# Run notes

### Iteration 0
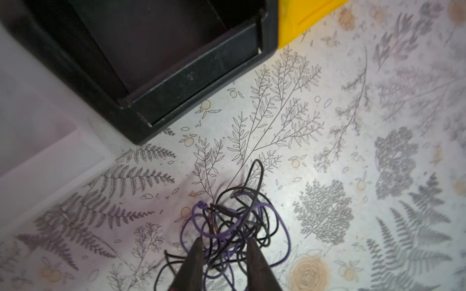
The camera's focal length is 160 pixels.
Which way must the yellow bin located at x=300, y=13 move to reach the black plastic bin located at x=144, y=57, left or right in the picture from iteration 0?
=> left
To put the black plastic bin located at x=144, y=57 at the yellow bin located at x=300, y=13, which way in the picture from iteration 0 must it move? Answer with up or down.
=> up

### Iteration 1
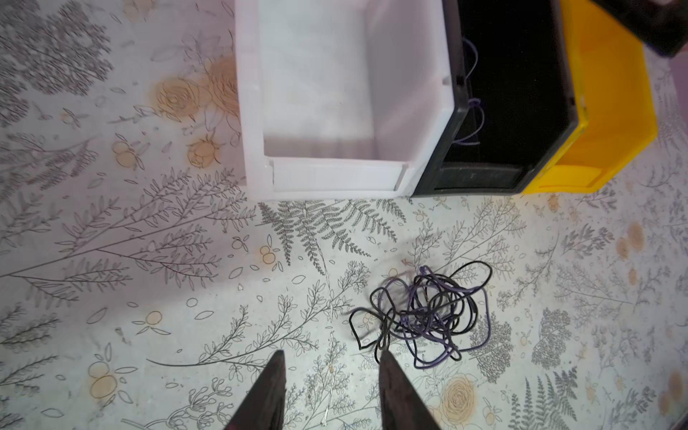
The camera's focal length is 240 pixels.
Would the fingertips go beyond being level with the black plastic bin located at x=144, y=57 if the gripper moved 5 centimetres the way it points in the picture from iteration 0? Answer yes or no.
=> no
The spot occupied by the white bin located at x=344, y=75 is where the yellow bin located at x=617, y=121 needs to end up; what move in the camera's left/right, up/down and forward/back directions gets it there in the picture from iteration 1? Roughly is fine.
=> left by 27 centimetres, up by 3 centimetres, back by 3 centimetres
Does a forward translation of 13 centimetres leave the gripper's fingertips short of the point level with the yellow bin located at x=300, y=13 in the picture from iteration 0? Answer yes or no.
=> no
